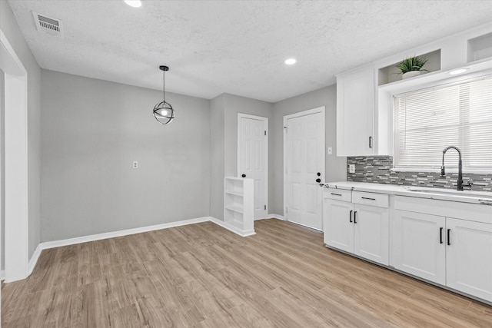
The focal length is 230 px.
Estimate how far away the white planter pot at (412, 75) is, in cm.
281.2
